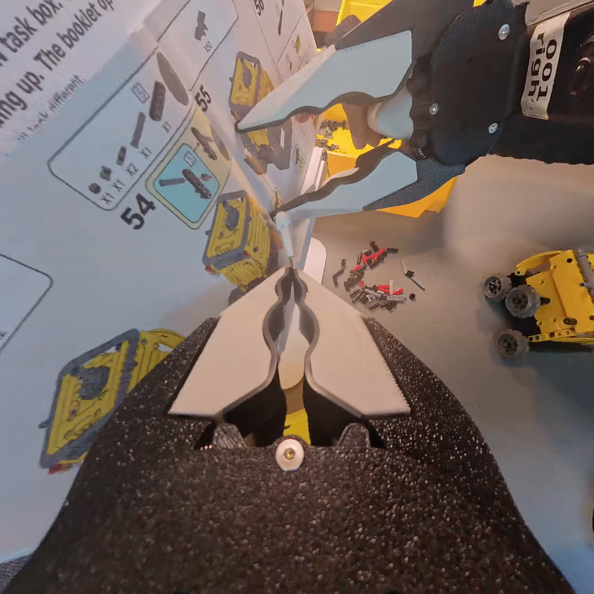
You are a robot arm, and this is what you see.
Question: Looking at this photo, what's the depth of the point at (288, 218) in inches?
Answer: Approx. 6.5 inches

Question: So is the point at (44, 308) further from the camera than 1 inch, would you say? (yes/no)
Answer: Yes

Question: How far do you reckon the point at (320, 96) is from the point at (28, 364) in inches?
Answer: Approx. 6.5 inches

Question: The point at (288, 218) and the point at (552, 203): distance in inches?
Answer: Approx. 20.3 inches

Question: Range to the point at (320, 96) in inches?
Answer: Approx. 5.3 inches

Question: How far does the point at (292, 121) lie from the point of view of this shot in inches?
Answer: Approx. 7.4 inches

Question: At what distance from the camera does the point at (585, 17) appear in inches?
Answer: Approx. 3.9 inches

